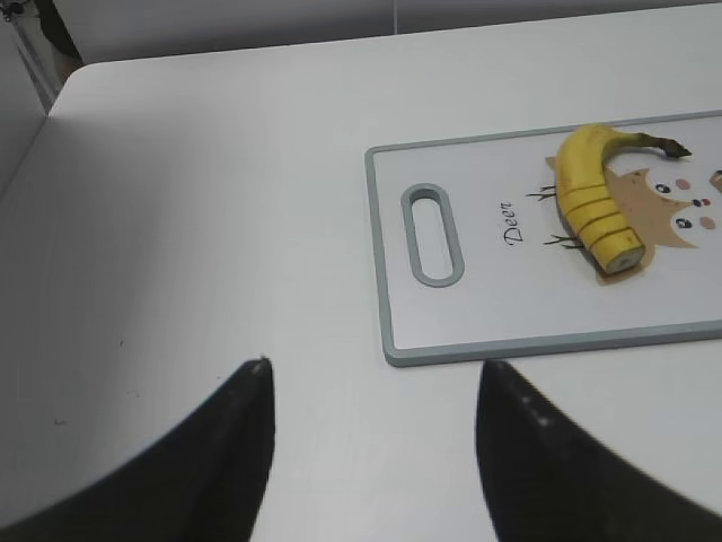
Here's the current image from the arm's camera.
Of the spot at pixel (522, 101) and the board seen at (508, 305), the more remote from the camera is the spot at pixel (522, 101).
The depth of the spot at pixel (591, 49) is 23.9 inches.
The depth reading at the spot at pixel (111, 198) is 20.1 inches.
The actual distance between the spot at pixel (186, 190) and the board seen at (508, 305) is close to 12.0 inches.
